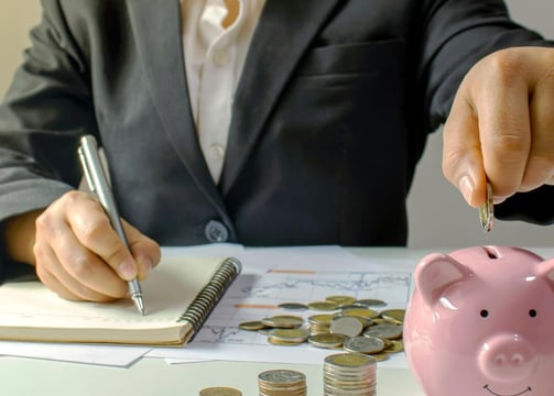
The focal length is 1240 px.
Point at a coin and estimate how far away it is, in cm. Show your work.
Position in the image: (487, 210)
Opposite edges: (486, 231), (489, 183)
Apparent size = sqrt((489 - 486)^2 + (231 - 183)^2) = 48 px
Physical size ≈ 2.6 cm
Distance from the camera = focal length * physical size / apparent size = 1240 * 2.6 / 48 = 67.2 cm
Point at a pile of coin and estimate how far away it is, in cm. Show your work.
Position in the image: (336, 327)
Opposite edges: (239, 325), (400, 329)
Apparent size = sqrt((400 - 239)^2 + (329 - 325)^2) = 161 px
Physical size ≈ 9.5 cm
Distance from the camera = focal length * physical size / apparent size = 1240 * 9.5 / 161 = 73.2 cm
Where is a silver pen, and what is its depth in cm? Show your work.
Position in the image: (105, 199)
Opposite edges: (85, 135), (142, 314)
Apparent size = sqrt((142 - 85)^2 + (314 - 135)^2) = 188 px
Physical size ≈ 12.5 cm
Distance from the camera = focal length * physical size / apparent size = 1240 * 12.5 / 188 = 82.4 cm
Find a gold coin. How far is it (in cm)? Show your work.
Position in the image: (350, 360)
Opposite edges: (325, 360), (376, 360)
Apparent size = 376 - 325 = 51 px
Physical size ≈ 2.6 cm
Distance from the camera = focal length * physical size / apparent size = 1240 * 2.6 / 51 = 63.2 cm
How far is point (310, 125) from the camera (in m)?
1.02
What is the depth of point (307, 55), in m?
1.02
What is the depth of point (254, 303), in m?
0.80
